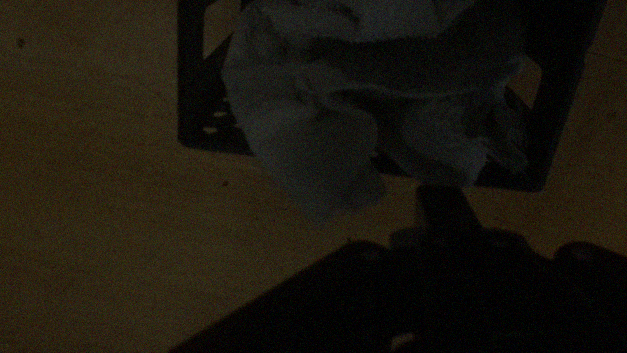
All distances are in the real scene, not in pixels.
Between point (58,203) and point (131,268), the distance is 6.6 centimetres.
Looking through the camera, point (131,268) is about 37.2 centimetres away.
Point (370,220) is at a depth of 34.4 centimetres.
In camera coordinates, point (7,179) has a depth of 34.5 centimetres.
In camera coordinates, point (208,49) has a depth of 29.6 centimetres.
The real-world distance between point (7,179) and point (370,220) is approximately 23.9 centimetres.
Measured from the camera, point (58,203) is 35.1 centimetres away.
